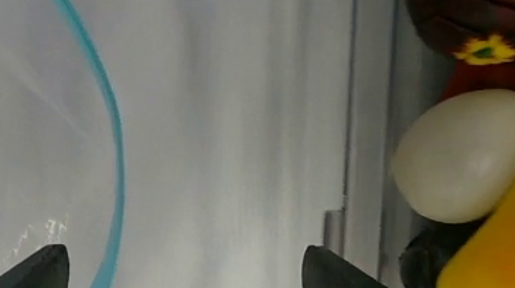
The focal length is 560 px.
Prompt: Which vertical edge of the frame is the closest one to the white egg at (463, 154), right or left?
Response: Right.

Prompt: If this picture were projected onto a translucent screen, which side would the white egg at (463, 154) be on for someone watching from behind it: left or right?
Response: Left.

